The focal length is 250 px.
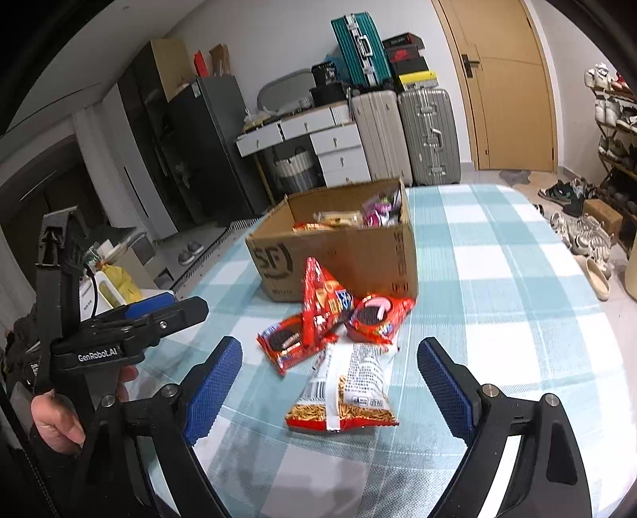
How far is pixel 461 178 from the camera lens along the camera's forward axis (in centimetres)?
167.3

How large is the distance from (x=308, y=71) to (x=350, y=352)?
2221mm

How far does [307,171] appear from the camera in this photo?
71.95 inches

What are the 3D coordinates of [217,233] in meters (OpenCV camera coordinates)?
(-1.090, -0.416, 2.193)

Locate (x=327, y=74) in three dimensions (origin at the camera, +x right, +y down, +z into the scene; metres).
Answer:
(-0.017, -1.373, 1.247)

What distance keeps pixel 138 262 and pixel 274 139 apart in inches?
50.11

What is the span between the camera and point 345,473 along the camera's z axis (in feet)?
0.489

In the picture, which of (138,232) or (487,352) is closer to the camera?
(487,352)

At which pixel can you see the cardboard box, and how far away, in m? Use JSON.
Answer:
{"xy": [342, 255], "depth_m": 0.259}

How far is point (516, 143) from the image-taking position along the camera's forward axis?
4.749 ft

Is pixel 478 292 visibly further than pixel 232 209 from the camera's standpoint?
No

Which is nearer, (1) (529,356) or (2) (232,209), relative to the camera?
(1) (529,356)

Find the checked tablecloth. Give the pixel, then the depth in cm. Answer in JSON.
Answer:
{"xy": [498, 287], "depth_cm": 24.7}

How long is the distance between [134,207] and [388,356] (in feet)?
12.246

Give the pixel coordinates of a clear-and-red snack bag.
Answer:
(345, 393)

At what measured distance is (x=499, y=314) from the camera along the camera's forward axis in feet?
0.717

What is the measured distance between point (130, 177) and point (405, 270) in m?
3.555

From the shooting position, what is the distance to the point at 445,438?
14.8cm

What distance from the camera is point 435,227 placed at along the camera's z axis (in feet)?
1.266

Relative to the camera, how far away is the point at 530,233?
0.973 ft
